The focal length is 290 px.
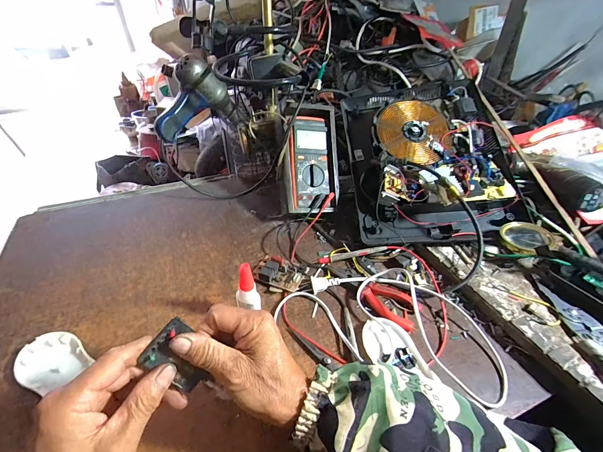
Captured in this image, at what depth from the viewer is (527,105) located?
0.851 m

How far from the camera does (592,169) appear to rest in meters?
0.655

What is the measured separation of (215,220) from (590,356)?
1.903 ft

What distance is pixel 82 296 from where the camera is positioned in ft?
1.394

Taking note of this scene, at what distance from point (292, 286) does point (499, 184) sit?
412 mm

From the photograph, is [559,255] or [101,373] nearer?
[101,373]

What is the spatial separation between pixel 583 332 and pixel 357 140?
0.460m

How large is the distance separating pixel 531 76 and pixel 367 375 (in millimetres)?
1187

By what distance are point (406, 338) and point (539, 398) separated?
0.159 meters

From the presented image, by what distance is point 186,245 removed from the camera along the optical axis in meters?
0.513

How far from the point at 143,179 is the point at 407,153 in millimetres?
1910

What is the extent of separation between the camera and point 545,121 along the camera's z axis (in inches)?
32.11

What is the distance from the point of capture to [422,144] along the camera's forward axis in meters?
0.586

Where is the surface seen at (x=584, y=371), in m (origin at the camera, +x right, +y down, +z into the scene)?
(0.328, 0.169, 0.339)

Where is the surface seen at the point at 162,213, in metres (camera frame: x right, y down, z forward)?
(-0.271, -0.024, 0.571)

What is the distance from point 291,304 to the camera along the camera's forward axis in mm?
428

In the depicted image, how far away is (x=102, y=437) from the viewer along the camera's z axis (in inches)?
8.24

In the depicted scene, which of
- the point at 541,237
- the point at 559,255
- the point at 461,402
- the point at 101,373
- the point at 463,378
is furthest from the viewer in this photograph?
the point at 541,237

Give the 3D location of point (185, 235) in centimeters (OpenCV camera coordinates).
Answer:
(-21.1, 1.7, 53.1)

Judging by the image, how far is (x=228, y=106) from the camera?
58.3cm

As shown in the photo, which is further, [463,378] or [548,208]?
[548,208]

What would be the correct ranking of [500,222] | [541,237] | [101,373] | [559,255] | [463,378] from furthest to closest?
[500,222] → [541,237] → [559,255] → [463,378] → [101,373]

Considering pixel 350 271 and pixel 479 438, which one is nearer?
pixel 479 438
